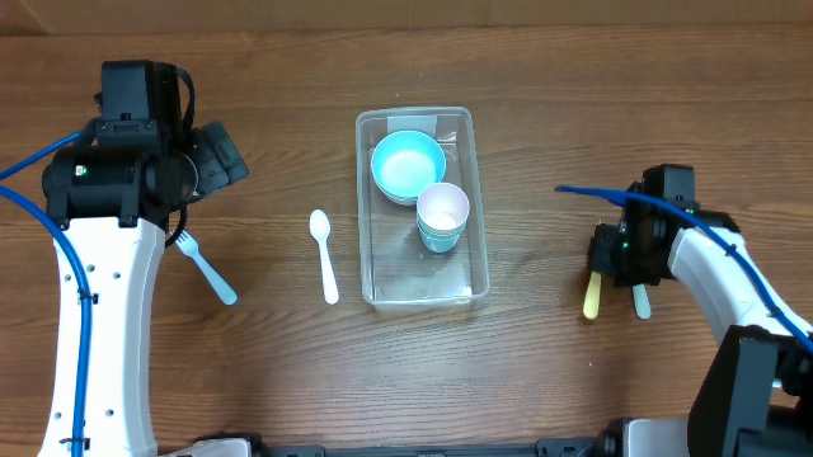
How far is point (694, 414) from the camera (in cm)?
49.4
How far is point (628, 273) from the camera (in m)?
0.789
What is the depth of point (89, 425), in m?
0.380
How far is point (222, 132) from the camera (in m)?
0.631
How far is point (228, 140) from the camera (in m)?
0.627
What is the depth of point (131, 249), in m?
0.411
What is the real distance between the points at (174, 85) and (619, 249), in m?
0.577
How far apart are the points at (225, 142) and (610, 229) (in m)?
0.520
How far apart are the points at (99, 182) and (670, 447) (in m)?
0.568
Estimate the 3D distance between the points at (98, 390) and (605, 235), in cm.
64.5
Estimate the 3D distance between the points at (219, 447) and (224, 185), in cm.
27.8
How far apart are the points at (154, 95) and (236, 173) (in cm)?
15.5
